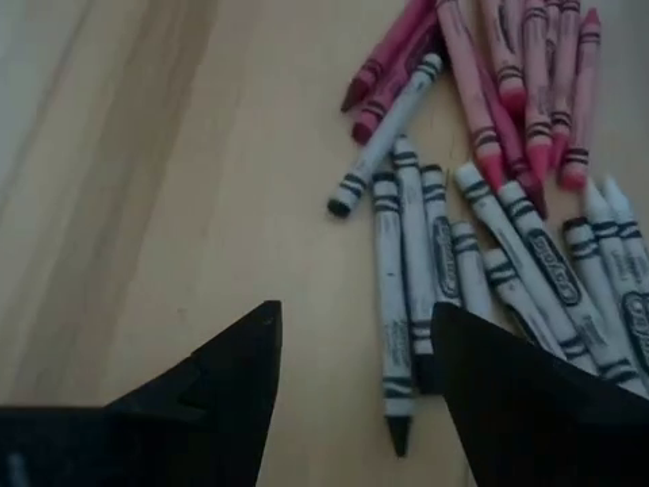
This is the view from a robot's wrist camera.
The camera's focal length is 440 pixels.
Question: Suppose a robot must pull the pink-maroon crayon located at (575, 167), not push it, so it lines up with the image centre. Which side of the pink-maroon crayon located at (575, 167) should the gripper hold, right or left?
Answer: left

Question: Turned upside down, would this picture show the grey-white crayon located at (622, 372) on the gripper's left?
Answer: yes

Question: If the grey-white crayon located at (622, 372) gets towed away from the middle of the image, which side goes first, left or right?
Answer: right

